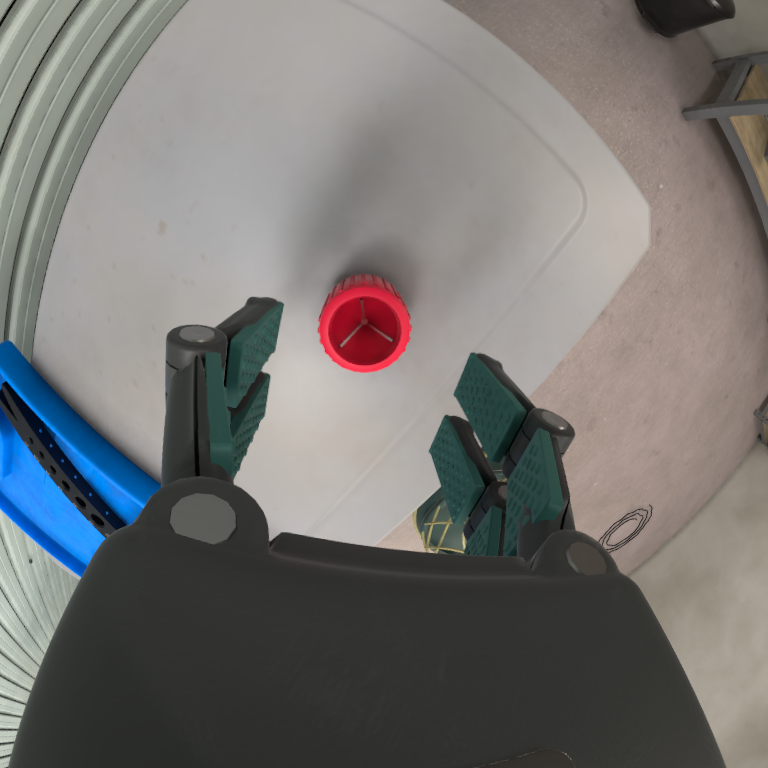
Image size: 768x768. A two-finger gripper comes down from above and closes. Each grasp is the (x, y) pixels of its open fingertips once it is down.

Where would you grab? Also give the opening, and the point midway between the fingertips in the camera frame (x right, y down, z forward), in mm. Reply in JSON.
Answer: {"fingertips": [[307, 320], [422, 312]], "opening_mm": 74, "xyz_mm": [-12, -43, 220]}

